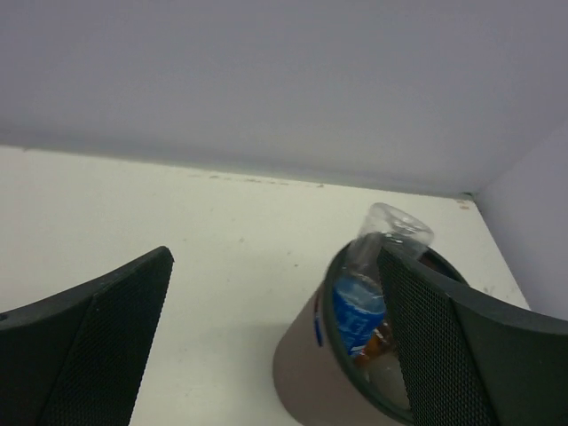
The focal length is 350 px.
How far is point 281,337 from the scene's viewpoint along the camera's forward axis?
0.546m

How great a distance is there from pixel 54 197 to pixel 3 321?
59.7 centimetres

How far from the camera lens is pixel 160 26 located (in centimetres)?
49.3

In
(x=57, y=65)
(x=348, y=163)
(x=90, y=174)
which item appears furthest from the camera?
(x=348, y=163)

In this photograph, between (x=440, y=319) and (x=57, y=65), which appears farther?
(x=57, y=65)

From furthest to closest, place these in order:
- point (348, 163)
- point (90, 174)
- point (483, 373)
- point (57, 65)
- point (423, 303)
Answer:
point (348, 163)
point (90, 174)
point (57, 65)
point (423, 303)
point (483, 373)

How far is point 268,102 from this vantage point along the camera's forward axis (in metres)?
0.623

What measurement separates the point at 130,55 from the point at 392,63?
1.397ft

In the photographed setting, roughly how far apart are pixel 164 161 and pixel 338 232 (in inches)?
14.85

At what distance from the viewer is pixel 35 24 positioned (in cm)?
47.1

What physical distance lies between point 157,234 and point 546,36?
750 mm

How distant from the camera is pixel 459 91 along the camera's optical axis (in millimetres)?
661

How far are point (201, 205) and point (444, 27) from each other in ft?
1.678

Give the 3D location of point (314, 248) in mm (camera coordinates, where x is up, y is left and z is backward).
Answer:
(-62, -48, -670)

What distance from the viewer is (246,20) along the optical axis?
0.504m

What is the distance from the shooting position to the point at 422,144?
2.506 ft

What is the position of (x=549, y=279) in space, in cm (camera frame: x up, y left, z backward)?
(-14.2, -58.3, -76.7)

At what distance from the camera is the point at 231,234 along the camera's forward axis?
2.067 ft

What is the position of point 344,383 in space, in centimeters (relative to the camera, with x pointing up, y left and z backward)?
(-15.0, -4.9, -30.6)

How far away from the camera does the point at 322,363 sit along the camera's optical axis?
333 millimetres

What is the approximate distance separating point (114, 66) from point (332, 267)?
0.462 meters

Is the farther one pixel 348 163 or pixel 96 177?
pixel 348 163

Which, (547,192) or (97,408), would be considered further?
(547,192)
